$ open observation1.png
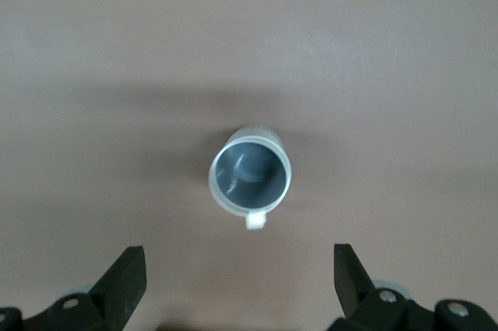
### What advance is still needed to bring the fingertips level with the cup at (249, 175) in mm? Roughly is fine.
255mm

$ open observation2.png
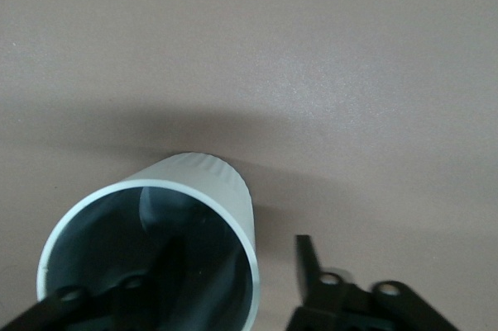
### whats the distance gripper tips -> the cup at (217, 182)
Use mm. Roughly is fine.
38mm

